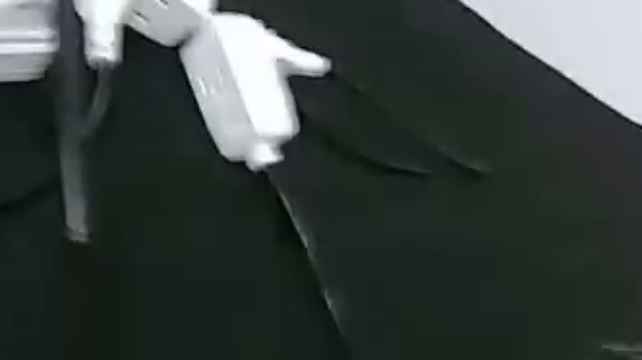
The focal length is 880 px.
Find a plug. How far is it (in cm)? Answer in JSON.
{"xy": [238, 62], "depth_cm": 32.6}
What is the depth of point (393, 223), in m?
0.37
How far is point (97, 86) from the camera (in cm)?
29.7
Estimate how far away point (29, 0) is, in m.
0.27
